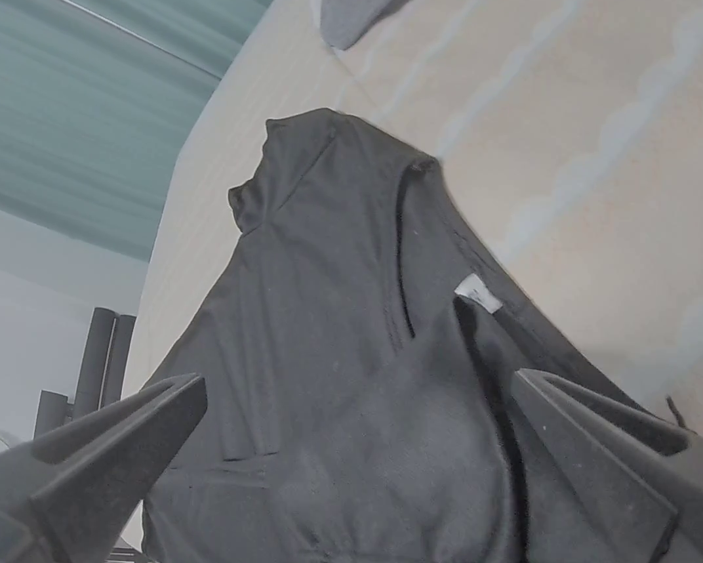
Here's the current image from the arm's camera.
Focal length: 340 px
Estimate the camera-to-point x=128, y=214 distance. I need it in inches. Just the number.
83.2

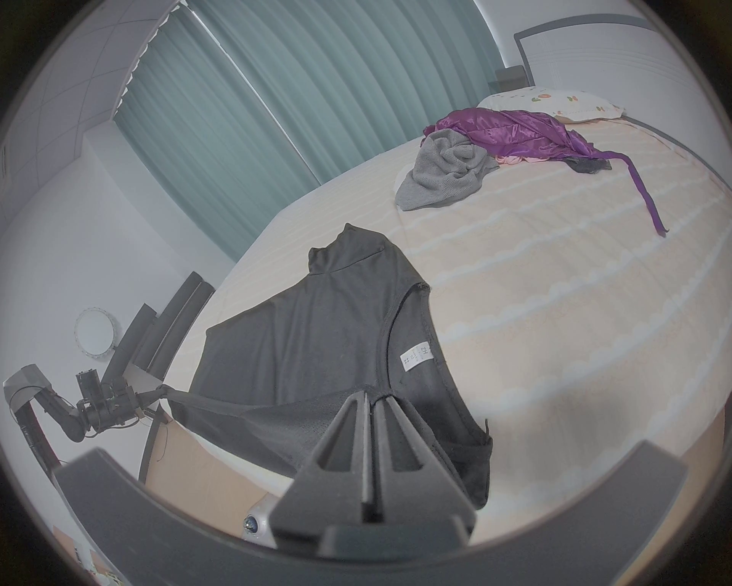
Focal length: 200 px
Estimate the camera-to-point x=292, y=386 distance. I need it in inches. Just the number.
9.3

